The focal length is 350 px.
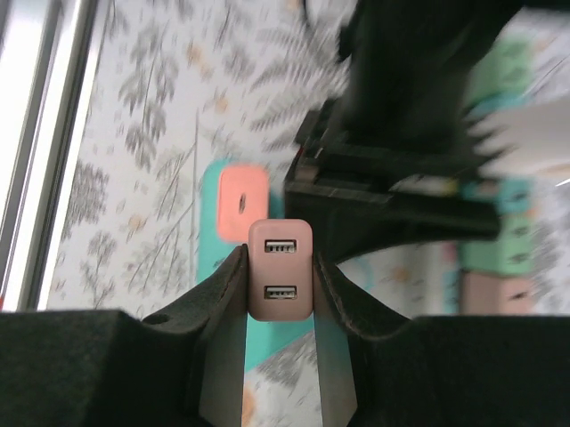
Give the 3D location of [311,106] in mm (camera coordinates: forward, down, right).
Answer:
(283, -86, 20)

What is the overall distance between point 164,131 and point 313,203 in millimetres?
146

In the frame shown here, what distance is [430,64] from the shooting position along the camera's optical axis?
0.13 meters

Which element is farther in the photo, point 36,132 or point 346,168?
point 36,132

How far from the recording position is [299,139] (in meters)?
0.18

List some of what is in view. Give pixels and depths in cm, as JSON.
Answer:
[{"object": "plug", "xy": [280, 285], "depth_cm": 13.4}]

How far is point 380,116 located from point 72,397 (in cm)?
14.7

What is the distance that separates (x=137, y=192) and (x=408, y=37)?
0.649ft

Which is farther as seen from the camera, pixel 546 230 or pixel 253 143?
pixel 546 230

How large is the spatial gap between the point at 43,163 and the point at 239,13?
7.08 inches

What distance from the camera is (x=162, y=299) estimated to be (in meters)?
0.25

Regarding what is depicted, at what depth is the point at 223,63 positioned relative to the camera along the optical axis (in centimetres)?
26.6

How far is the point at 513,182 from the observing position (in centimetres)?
23.7

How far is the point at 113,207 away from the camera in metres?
0.24

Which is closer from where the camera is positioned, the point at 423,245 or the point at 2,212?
the point at 2,212

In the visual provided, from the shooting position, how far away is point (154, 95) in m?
0.25

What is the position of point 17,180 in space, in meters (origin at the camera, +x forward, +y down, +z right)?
(0.229, -0.021, -0.178)

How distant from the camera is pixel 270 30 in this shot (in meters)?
0.28
